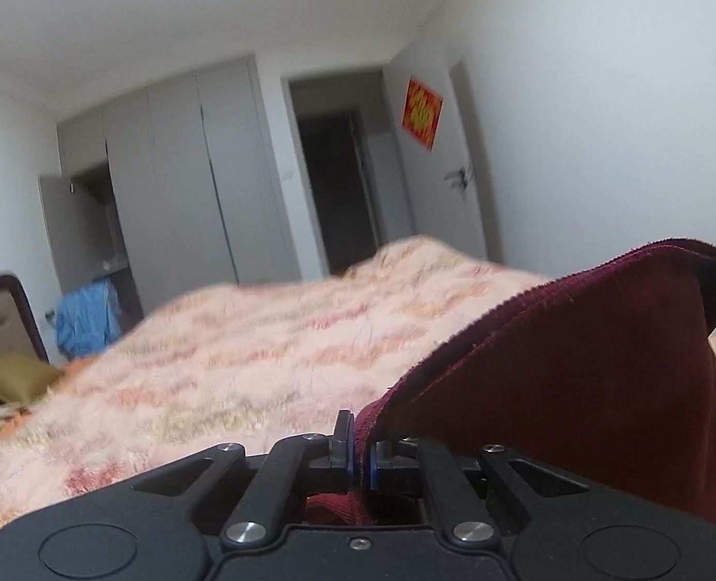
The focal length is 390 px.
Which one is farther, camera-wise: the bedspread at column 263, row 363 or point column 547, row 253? Point column 547, row 253 sits farther back.
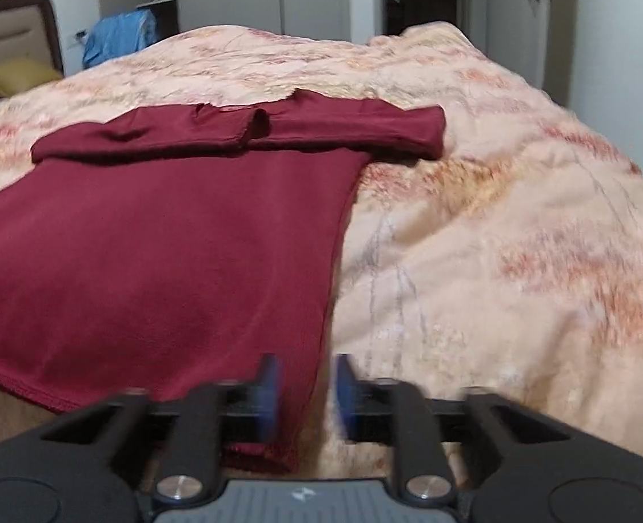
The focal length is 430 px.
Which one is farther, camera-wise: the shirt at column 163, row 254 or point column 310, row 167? Point column 310, row 167 sits farther back.
